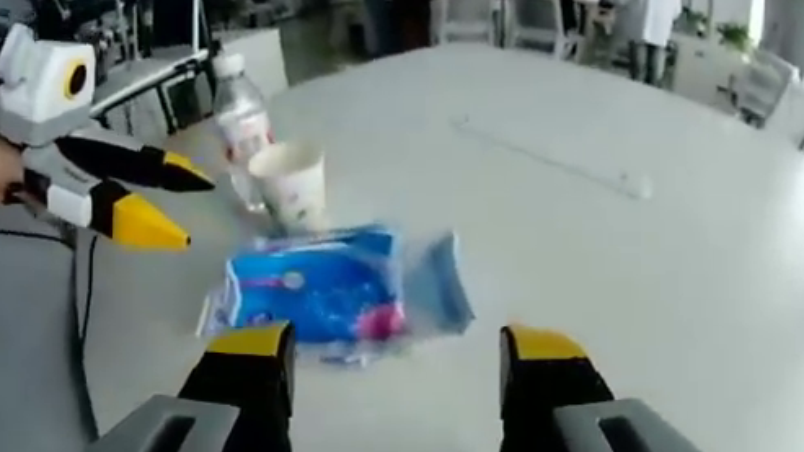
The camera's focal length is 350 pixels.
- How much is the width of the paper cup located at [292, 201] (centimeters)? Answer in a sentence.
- The true width of the paper cup located at [292, 201] is 6.1 cm.
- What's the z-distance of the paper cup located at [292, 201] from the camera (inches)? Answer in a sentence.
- Seen from the camera, the paper cup located at [292, 201] lies at a depth of 11.8 in.
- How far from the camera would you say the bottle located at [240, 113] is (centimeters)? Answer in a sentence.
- Relative to the camera, the bottle located at [240, 113] sits at a depth of 31.8 cm.
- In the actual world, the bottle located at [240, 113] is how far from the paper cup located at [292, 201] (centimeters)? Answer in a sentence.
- The estimated distance from the paper cup located at [292, 201] to the bottle located at [240, 113] is 10.7 cm.
